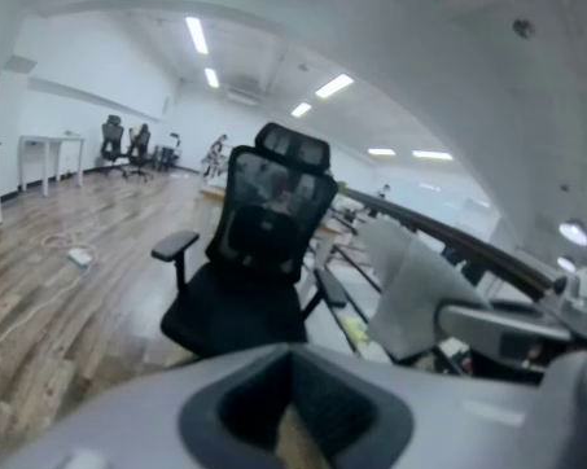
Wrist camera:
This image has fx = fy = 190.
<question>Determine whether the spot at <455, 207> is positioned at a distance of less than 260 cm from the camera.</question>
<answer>no</answer>
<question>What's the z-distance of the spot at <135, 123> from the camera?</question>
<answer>357.2 cm</answer>
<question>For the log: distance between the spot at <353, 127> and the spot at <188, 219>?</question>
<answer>543.3 cm</answer>
